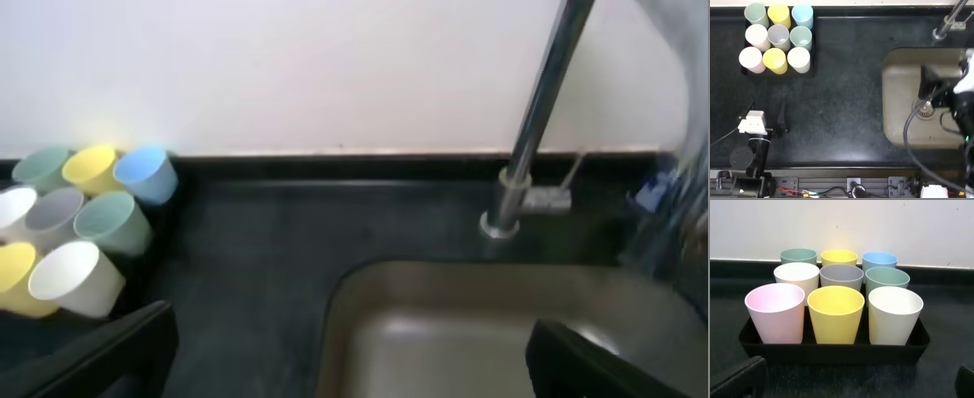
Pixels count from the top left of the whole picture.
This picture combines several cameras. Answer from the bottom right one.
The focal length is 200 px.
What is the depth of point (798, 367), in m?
0.279
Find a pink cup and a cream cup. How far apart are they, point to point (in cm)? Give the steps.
Pink cup: at (776, 316), depth: about 24.2 cm
Cream cup: at (895, 318), depth: about 25.0 cm
Offset in the image plane: about 14.7 cm
Depth offset = 25.0 - 24.2 = 0.8 cm
Total distance = sqrt(offset in the image plane^2 + depth offset^2) = sqrt(14.7^2 + 0.8^2) = 14.7 cm
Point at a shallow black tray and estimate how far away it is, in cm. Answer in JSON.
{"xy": [834, 352], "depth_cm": 26.8}
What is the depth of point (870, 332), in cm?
29.9
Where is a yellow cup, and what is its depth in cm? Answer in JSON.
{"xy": [836, 316], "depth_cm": 23.9}
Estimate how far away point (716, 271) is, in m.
0.476
